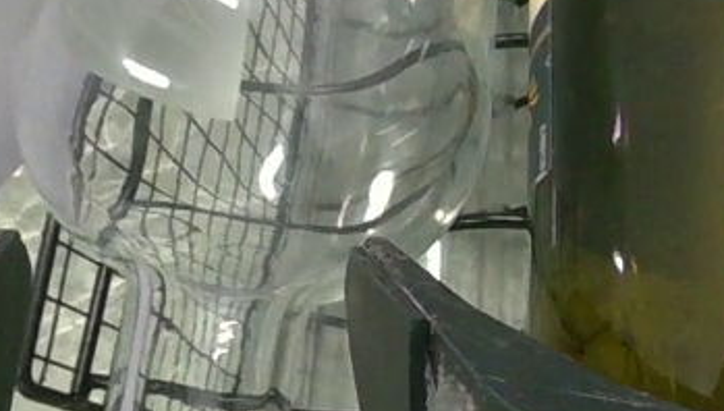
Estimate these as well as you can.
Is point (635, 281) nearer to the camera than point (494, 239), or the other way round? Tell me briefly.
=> Point (635, 281), by the look of it.
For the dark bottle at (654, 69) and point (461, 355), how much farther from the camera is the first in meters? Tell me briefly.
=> About 0.043 m further away.
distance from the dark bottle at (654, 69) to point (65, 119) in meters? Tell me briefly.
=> Roughly 0.101 m.
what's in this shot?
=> A close-up of a clear, rounded glass vessel with a narrower neck, next to a dark greenish bottle-like object, with black wire racks visible and dark gripper fingers at the bottom and left edges.
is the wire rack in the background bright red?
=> no, it's black
